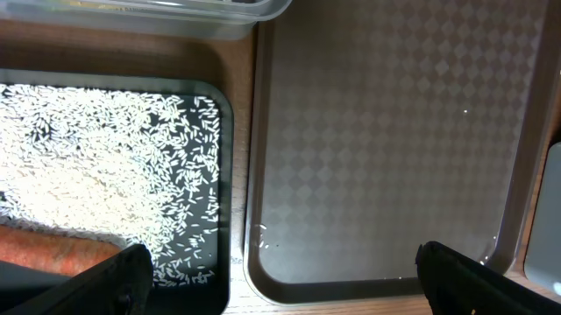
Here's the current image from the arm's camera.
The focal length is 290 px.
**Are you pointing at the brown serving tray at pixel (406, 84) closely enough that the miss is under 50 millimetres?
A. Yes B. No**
B

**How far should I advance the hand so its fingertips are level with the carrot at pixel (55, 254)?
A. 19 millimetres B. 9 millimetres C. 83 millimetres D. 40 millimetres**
C

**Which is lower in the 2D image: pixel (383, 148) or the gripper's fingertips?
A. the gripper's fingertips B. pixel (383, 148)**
A

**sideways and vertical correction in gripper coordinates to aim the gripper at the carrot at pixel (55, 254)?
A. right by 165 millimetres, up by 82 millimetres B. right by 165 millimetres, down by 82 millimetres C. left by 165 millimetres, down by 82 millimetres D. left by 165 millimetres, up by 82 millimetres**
C

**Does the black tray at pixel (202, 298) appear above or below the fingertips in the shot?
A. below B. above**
A

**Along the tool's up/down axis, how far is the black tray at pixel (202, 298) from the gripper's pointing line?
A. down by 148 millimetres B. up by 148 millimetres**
A

